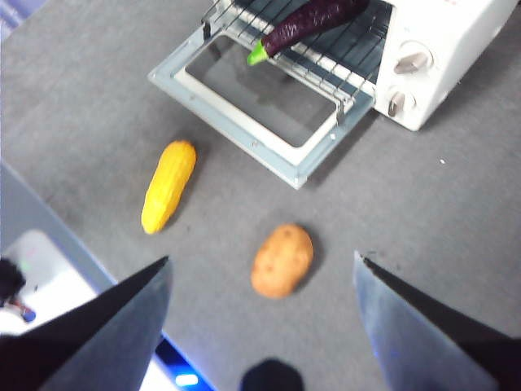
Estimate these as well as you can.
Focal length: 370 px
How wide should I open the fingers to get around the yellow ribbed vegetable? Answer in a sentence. The width of the yellow ribbed vegetable is 4.5cm.
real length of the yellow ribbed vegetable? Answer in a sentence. The length of the yellow ribbed vegetable is about 13.6cm.
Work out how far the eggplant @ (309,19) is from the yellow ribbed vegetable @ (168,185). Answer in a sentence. Between the eggplant and the yellow ribbed vegetable, the distance is 27.4cm.
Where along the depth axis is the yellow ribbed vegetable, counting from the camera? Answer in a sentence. The distance from the camera to the yellow ribbed vegetable is 49.0cm.
